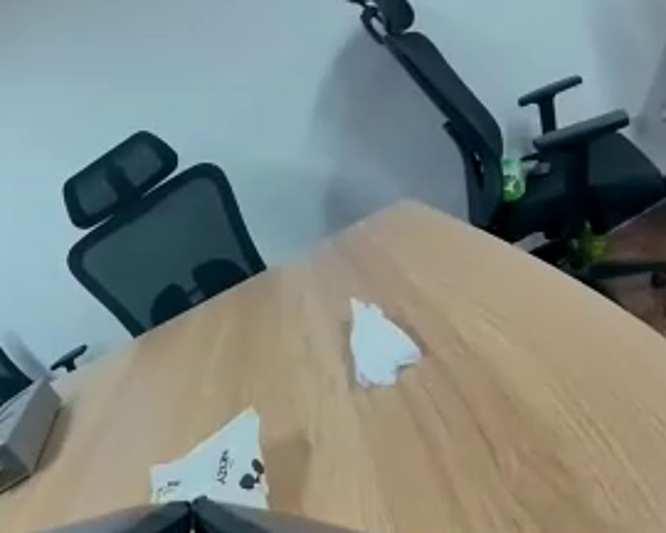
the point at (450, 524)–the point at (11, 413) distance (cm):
66
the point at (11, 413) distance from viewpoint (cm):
43
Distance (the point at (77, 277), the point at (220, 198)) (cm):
48
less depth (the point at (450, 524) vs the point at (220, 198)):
point at (450, 524)
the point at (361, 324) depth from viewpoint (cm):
37
